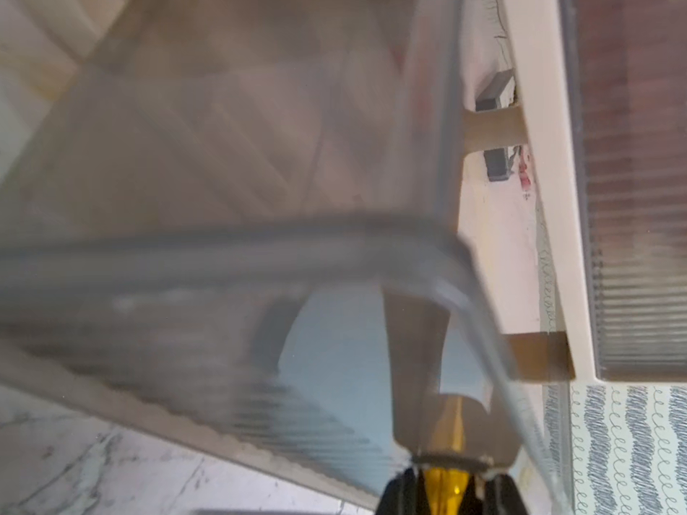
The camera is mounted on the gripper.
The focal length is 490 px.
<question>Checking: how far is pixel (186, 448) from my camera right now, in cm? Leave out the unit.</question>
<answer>12.6</answer>
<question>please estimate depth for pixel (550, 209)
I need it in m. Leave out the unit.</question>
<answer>0.104</answer>
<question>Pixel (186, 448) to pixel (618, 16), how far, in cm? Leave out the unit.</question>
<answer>12.4</answer>
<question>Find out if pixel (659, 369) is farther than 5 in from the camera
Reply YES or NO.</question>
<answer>YES</answer>
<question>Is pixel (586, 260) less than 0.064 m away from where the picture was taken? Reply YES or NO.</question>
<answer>NO</answer>
